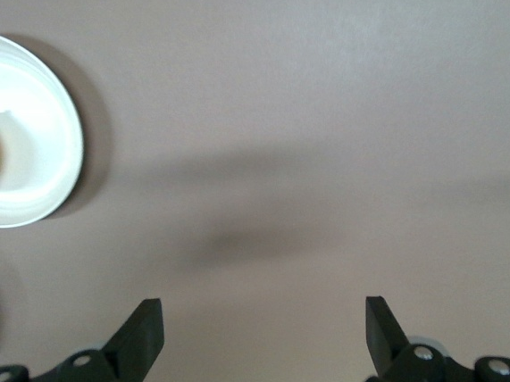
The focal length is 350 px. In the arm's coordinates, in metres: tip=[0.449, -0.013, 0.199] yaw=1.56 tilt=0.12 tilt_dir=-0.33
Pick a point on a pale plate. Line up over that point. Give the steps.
Pale plate: at (45, 139)
Spot straight below the gripper: (283, 186)
Offset right in the picture: about -0.245 m
Offset up in the picture: about 0.053 m
Picture right, in the arm's axes = (cos(yaw), sin(yaw)) = (cos(1.56), sin(1.56)) = (0.011, 1.000)
Picture up, in the arm's axes = (-sin(yaw), cos(yaw)) = (-1.000, 0.011)
Move = offset right * picture right + offset up * picture up = -0.245 * (0.011, 1.000) + 0.053 * (-1.000, 0.011) = (-0.056, -0.244) m
New position = tip + move = (0.449, -0.013) + (-0.056, -0.244) = (0.393, -0.257) m
Length of the move = sqrt((-0.056)^2 + (-0.244)^2) = 0.250 m
Already lined up (within 0.02 m)? 0.250 >= 0.02, so no
